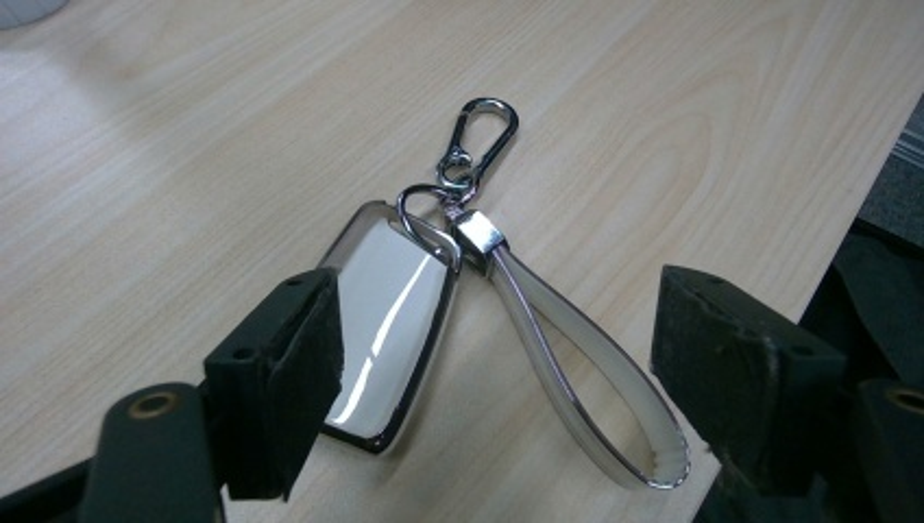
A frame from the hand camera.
What gripper opening do I need for the carabiner clip at (456, 160) (m)? Answer in JSON. Answer: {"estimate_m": 0.018}
From this vantage point, how far off is the carabiner clip at (456, 160) (m)? Answer in JSON. Answer: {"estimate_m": 0.164}
